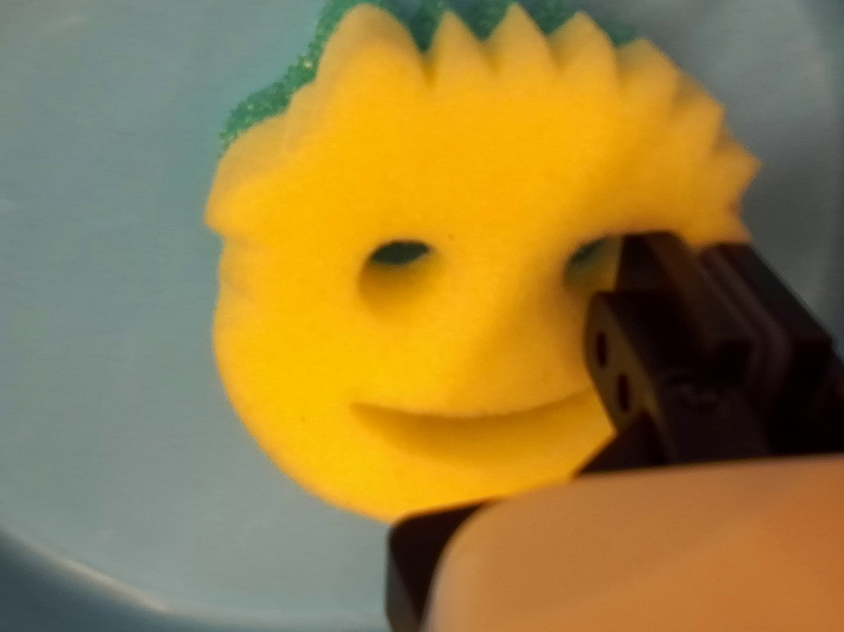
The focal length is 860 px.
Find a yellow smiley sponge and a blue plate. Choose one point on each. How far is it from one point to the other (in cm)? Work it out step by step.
Yellow smiley sponge: pixel (460, 147), depth ≈ 13.3 cm
Blue plate: pixel (19, 26), depth ≈ 15.3 cm
Offset across the image ≈ 8.0 cm
Depth offset = 15.3 − 13.3 = 2.0 cm
Distance = √(offset across the image² + depth offset²) = √(8.0² + 2.0²) = 8.2 cm
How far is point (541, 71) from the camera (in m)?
0.130
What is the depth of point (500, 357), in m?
0.155
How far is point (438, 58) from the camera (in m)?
0.130
